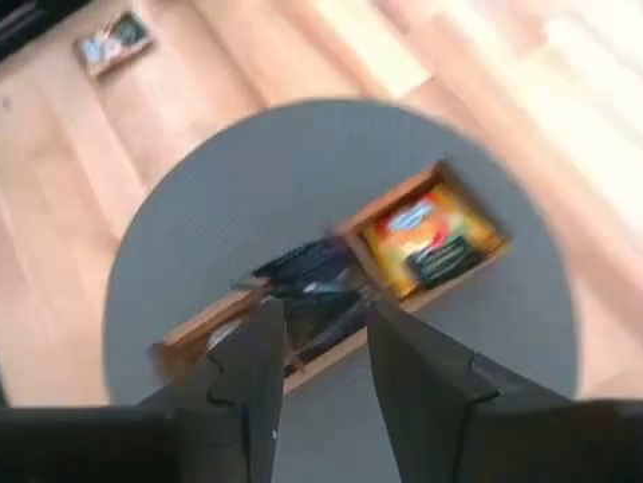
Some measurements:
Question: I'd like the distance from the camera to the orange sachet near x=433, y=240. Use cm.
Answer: About 29.1 cm.

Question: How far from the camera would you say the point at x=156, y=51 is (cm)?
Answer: About 43.4 cm.

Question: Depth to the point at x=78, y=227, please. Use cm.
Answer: About 39.0 cm.

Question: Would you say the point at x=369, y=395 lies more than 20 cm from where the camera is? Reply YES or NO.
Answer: YES.

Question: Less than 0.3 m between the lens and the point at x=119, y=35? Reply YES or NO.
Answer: NO.

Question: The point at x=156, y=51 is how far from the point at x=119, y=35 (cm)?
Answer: About 4.7 cm.

